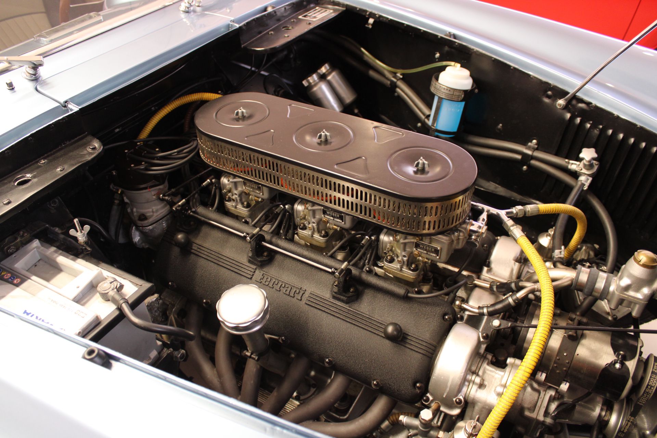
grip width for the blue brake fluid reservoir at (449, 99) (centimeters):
6.9
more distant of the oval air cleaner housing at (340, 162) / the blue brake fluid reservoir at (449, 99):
blue brake fluid reservoir
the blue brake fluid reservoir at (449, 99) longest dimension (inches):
5.4
